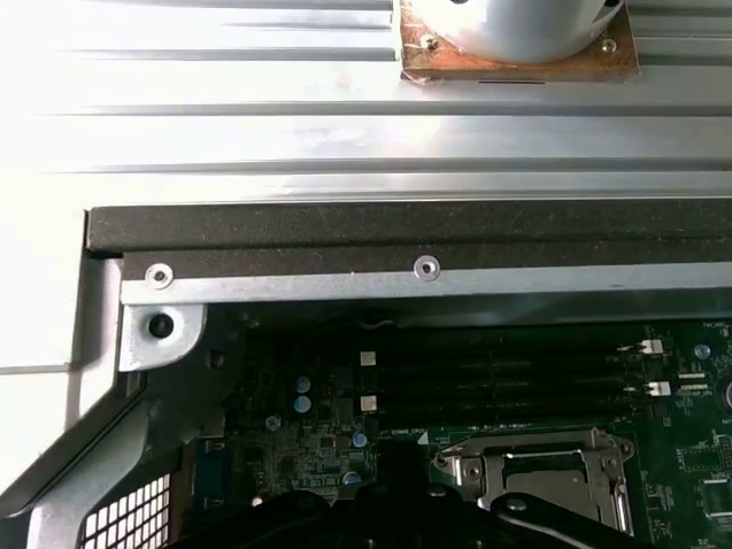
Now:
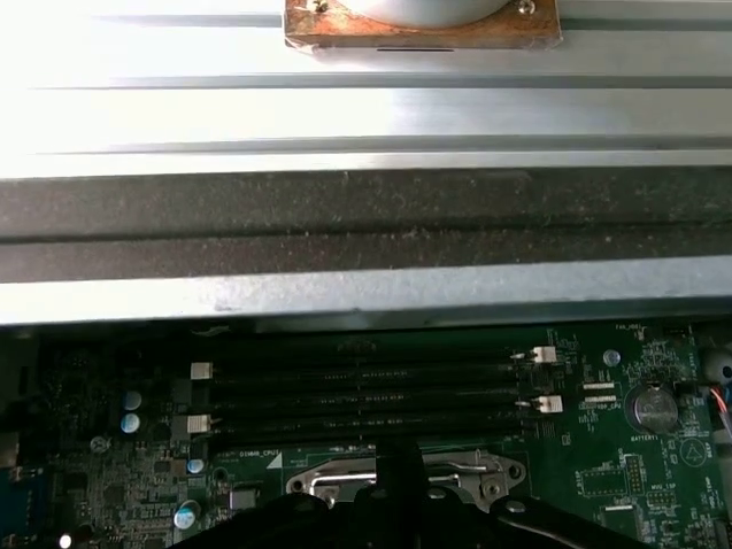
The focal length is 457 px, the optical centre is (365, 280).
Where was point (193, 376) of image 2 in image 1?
[363, 362]
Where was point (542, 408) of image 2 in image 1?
[653, 392]
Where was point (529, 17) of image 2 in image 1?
[611, 55]
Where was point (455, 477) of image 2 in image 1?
[578, 451]
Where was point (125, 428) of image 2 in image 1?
[299, 409]
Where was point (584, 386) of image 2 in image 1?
[679, 376]
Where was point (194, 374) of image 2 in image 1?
[363, 361]
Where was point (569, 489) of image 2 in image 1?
[672, 464]
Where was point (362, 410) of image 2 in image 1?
[496, 394]
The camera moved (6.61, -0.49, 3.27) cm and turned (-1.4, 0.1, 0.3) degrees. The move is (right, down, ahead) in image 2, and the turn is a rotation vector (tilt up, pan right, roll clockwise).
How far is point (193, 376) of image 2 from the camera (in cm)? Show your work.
Match in image 1: (363, 362)
Lens distortion: small
With the camera's turn undone = (363, 362) rotated by (1.4, -0.1, -0.3) degrees = (363, 351)
Shift in x = 363 - 193 = 170 px
Pixels from centre = 363 - 365 = -2 px
Depth = (focal length · move right - pixels from centre · move ahead) / shift = (457 · 6.61 - (-2) · 3.27) / 170 = (3020.77 - (-6.54)) / 170 = 3027.31 / 170 = 17.8 cm
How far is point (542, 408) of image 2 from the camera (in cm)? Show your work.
Match in image 1: (653, 392)
Lens distortion: small
With the camera's turn undone = (653, 392) rotated by (1.4, -0.1, -0.3) degrees = (651, 379)
Shift in x = 651 - 542 = 109 px
Pixels from centre = 651 - 365 = 286 px
Depth = (focal length · move right - pixels from centre · move ahead) / shift = (457 · 6.61 - 286 · 3.27) / 109 = (3020.77 - 935.22) / 109 = 2085.55 / 109 = 19.1 cm
